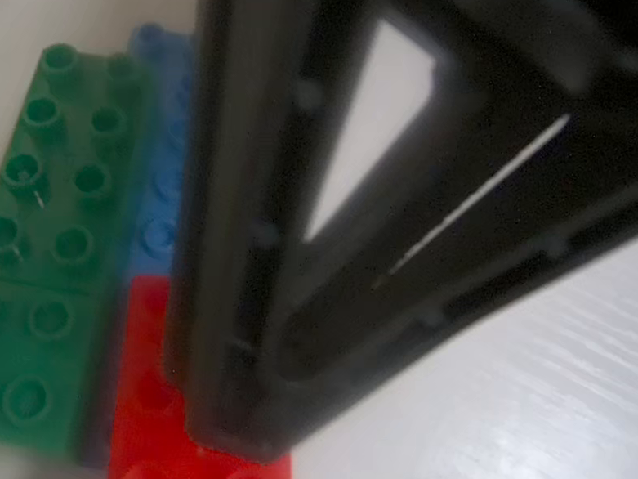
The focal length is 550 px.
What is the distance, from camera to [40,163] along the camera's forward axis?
13.7 cm

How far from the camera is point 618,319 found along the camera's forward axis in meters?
0.180

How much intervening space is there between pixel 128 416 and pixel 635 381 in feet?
0.469

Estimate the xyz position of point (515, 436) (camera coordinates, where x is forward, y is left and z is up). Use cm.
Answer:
(15.7, -4.9, -4.9)

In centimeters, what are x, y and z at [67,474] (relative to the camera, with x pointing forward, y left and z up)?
(12.5, 6.3, -5.6)

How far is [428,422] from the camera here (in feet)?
0.503

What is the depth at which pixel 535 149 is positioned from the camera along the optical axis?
0.237ft

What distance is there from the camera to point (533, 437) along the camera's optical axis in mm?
158

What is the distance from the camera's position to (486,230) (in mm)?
70

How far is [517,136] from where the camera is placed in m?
0.074

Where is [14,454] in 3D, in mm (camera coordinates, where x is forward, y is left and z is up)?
(123, 78, -52)

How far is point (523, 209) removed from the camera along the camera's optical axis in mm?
70

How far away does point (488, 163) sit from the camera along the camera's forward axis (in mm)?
74

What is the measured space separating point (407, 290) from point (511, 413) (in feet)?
0.341
